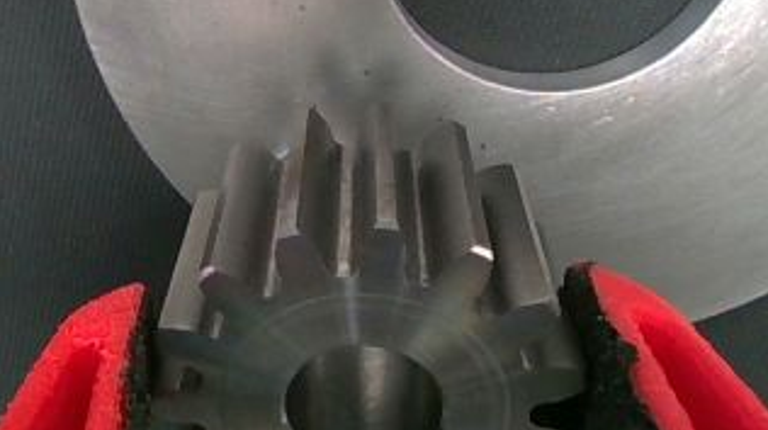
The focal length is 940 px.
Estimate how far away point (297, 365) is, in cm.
8.7
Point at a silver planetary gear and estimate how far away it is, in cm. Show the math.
Location: (368, 341)
Edge pixels: (159, 330), (574, 346)
Size in the image = √((574 - 159)² + (346 - 330)²) = 415 px
Actual size ≈ 3.9 cm
Distance = focal length · actual size / size in the image = 940 · 3.9 / 415 = 8.8 cm
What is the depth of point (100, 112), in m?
0.144
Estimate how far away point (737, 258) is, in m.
0.139
